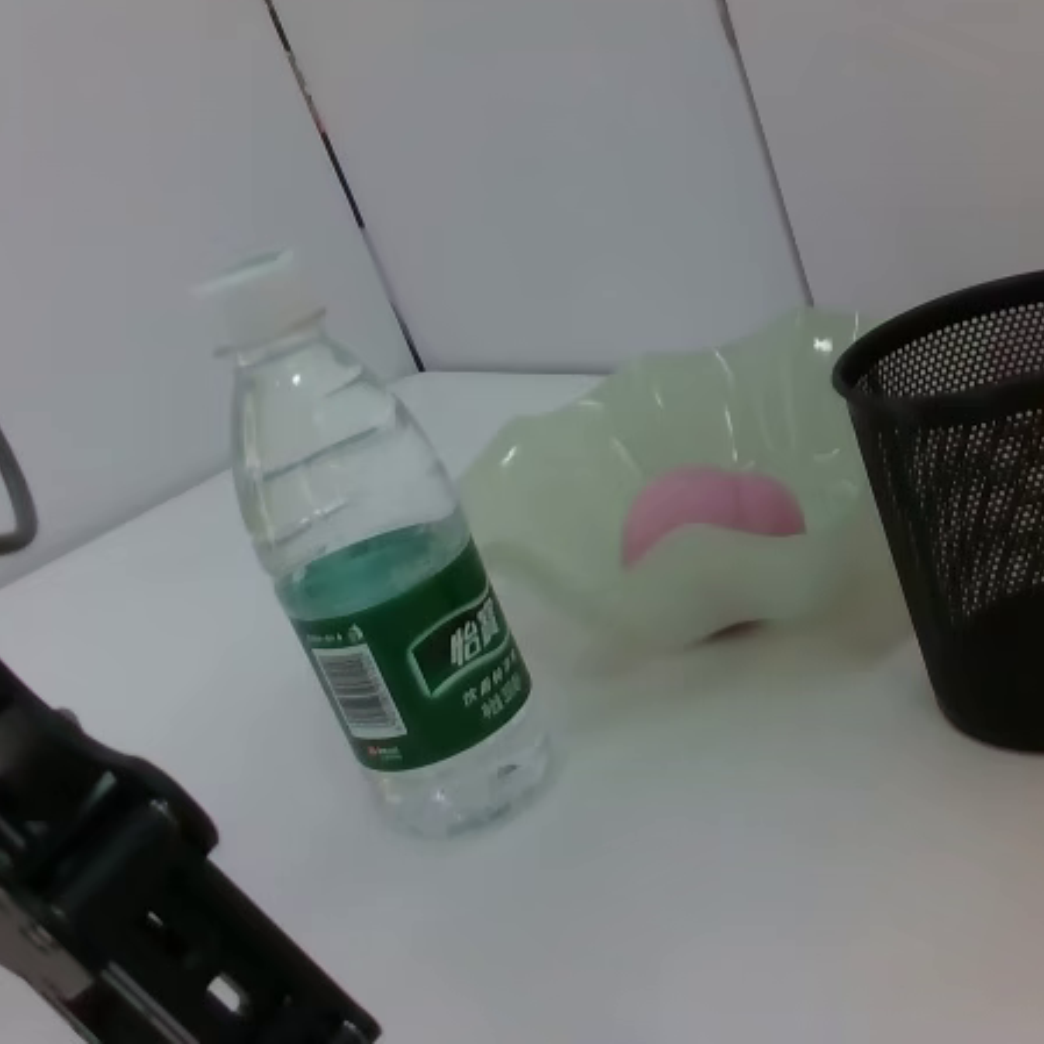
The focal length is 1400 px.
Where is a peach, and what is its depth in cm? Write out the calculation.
Pixel: (710, 512)
Endpoints: (626, 523), (790, 491)
Size in the image = √((790 − 626)² + (523 − 491)²) = 167 px
Physical size ≈ 5.7 cm
Distance = focal length × physical size / size in the image = 1400 × 5.7 / 167 = 47.8 cm
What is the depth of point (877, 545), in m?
0.442
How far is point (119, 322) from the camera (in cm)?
88.6
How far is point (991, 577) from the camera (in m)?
0.351
